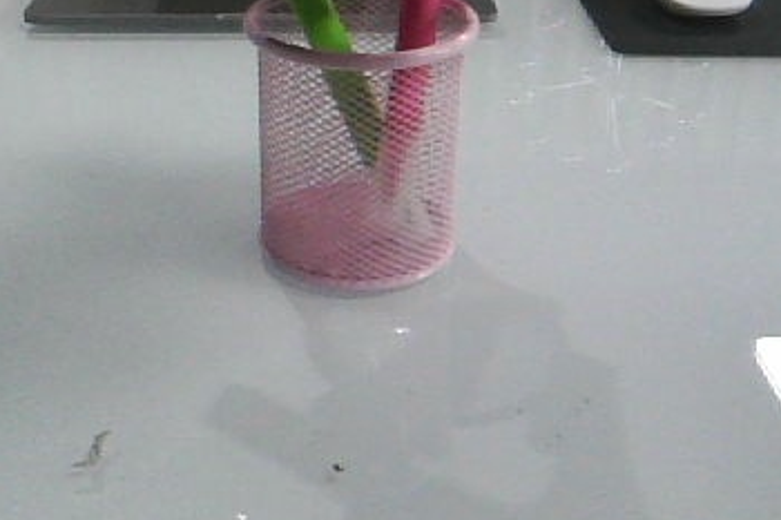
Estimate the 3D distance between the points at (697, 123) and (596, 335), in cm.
21.0
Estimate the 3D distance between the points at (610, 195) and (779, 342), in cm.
11.9
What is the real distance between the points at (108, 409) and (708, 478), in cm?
19.2
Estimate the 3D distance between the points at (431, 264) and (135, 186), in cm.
15.6
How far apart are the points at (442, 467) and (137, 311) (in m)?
0.137
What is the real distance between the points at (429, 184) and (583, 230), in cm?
9.4
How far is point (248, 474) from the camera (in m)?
0.339
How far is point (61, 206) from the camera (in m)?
0.495
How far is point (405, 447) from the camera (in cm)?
35.1
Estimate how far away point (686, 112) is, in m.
0.588
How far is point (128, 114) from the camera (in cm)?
59.3
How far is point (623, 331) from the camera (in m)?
0.405
